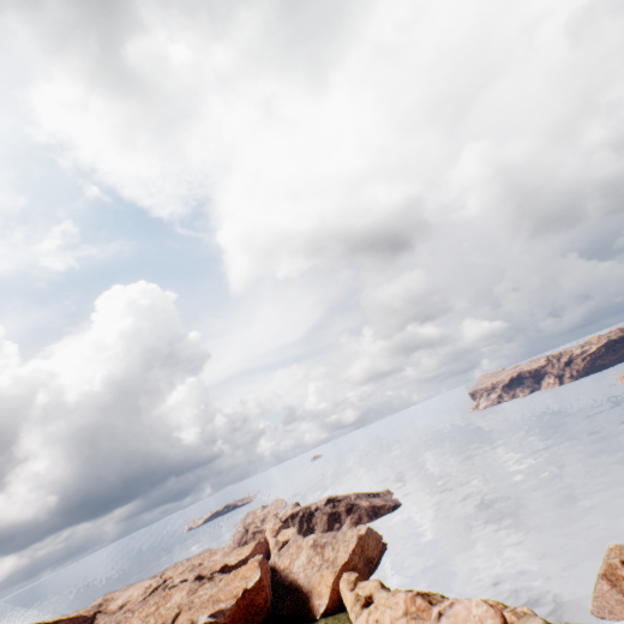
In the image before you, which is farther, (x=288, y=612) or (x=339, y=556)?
(x=339, y=556)

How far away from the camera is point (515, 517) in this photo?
81.1 m

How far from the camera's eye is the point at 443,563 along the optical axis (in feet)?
244

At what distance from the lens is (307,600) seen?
73969 mm

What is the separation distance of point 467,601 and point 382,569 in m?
42.3

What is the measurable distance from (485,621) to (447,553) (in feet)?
125

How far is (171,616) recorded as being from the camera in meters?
66.3

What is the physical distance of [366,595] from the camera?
6570cm

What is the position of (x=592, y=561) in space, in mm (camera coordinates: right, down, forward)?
(38892, 34989, 58446)

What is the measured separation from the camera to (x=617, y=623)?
46.1m

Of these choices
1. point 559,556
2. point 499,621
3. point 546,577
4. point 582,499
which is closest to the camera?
point 499,621

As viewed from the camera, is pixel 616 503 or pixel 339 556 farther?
pixel 339 556

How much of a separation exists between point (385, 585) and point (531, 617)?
116 feet

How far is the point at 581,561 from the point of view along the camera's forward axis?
5940 cm

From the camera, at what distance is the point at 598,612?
1889 inches

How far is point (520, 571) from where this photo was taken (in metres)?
62.6

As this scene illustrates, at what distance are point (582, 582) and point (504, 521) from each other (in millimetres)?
27455

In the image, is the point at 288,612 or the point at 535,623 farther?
the point at 288,612

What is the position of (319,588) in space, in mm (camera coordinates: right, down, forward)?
(818, 51821, 73892)

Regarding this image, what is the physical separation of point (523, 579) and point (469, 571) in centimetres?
995

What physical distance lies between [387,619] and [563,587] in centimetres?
2630

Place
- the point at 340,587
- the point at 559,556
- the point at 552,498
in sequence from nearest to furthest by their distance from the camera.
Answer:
1. the point at 559,556
2. the point at 340,587
3. the point at 552,498

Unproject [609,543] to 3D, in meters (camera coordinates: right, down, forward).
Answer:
(43.02, 33.84, 61.06)
